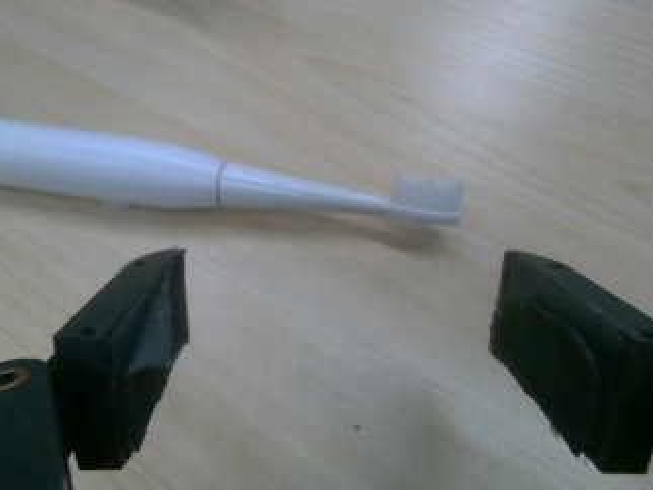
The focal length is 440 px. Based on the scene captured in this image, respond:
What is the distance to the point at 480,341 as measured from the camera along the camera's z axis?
14.7 cm

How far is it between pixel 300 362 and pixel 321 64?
144 mm

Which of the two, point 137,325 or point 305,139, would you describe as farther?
point 305,139

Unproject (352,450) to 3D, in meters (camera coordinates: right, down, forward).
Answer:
(0.007, 0.059, 0.128)

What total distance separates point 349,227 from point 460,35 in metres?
0.132

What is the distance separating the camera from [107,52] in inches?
8.40

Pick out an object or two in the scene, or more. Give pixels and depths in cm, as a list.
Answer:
- brush (123, 168): 15.3 cm

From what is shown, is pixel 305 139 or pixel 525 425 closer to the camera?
pixel 525 425

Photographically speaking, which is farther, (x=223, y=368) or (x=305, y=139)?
(x=305, y=139)

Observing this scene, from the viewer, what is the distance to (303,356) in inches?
5.55

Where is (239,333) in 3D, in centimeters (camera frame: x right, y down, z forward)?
(-2.9, 2.9, 14.4)

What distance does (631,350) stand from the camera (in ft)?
0.220

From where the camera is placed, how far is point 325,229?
0.166 m

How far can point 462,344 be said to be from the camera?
0.146m

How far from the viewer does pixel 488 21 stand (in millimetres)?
236

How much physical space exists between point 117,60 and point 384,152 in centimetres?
13.9

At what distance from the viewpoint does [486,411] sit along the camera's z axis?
13.5 cm

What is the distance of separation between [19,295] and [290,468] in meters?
0.108
